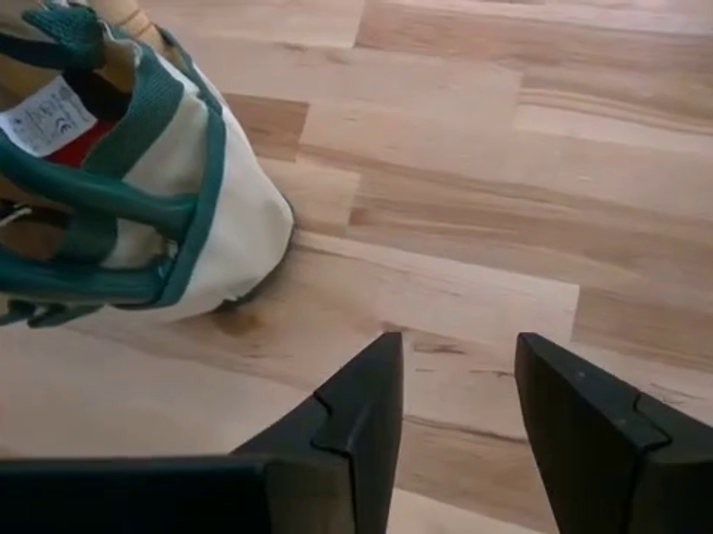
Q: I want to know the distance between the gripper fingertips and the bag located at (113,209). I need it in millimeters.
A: 135 mm
